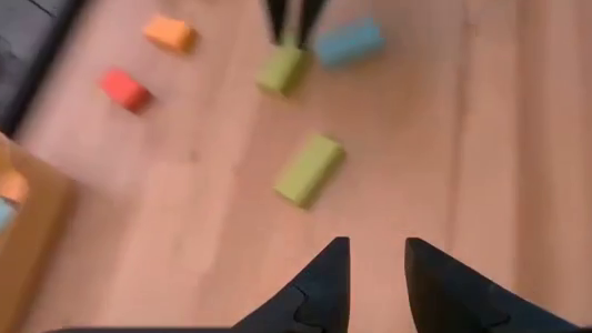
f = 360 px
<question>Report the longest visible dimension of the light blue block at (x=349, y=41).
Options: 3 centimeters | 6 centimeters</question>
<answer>6 centimeters</answer>
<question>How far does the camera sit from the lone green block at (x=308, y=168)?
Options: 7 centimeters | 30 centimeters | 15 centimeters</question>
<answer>30 centimeters</answer>
